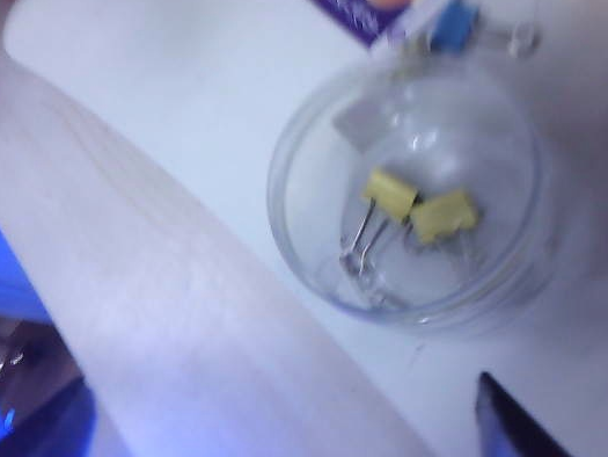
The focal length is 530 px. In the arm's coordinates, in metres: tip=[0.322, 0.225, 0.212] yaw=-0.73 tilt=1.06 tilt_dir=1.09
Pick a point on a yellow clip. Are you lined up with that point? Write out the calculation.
Yellow clip: at (437, 218)
Where the gripper would land if lowered straight down: (454, 417)
Error right in the image ≈ 0.002 m
Error up in the image ≈ 0.077 m
Image right, in the arm's axes = (cos(yaw), sin(yaw)) = (cos(-0.73), sin(-0.73)) = (0.745, -0.667)
Image up, in the arm's axes = (-sin(yaw), cos(yaw)) = (0.667, 0.745)
Move = error right * image right + error up * image up = 0.002 * (0.745, -0.667) + 0.077 * (0.667, 0.745) = (0.053, 0.056) m
Goal = tip + move = (0.322, 0.225) + (0.053, 0.056) = (0.375, 0.281) m
Distance to move = sqrt(0.053^2 + 0.056^2) = 0.077 m
Lined up (within 0.02 m)? 0.077 >= 0.02, so no
